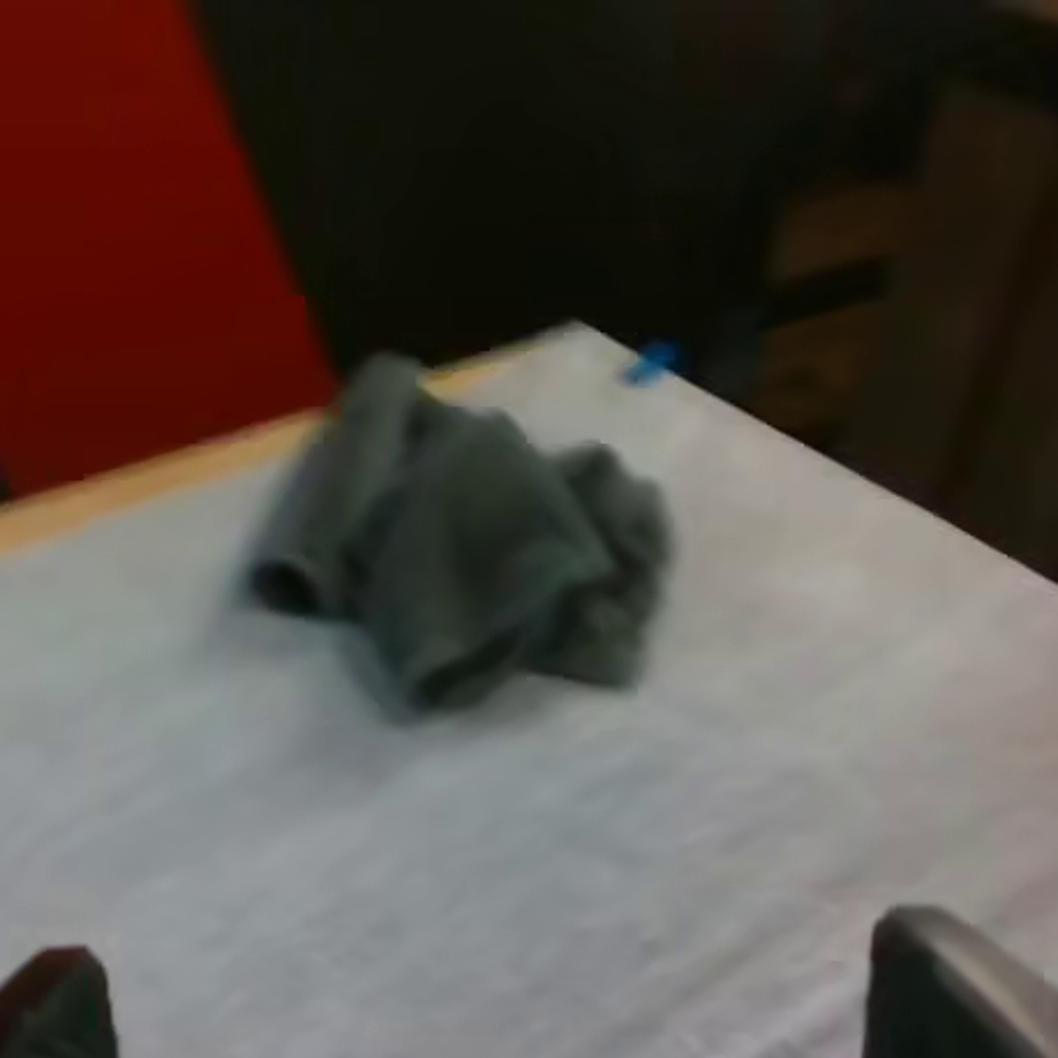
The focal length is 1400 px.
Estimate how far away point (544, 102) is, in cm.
110.2
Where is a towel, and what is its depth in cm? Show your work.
Pixel: (483, 555)
Endpoints: (291, 480), (645, 638)
Size in the image = √((645 − 291)² + (638 − 480)²) = 388 px
True size ≈ 19.8 cm
Distance = focal length × true size / size in the image = 1400 × 19.8 / 388 = 71.4 cm
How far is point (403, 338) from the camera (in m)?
1.147
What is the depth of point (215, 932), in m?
0.492
